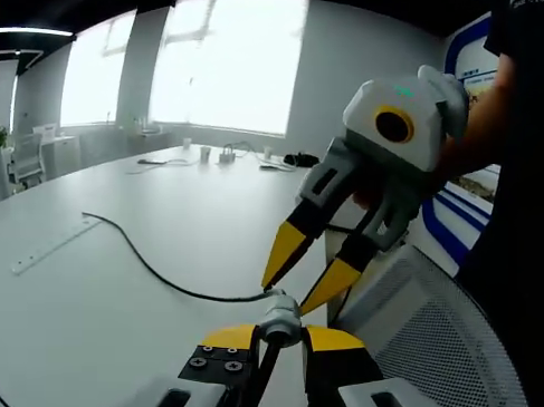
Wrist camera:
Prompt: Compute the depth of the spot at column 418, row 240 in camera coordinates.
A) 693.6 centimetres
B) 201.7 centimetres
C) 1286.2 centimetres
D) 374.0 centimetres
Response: B

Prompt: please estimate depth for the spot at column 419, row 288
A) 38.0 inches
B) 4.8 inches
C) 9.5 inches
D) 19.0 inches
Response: C

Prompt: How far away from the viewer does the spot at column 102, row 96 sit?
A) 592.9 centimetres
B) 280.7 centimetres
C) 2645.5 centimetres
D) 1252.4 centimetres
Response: B

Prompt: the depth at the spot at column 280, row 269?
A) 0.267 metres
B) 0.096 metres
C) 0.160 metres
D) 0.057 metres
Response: C

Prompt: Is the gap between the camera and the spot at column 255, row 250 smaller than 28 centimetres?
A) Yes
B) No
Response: B

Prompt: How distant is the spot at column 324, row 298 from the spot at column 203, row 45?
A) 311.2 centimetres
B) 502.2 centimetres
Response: A

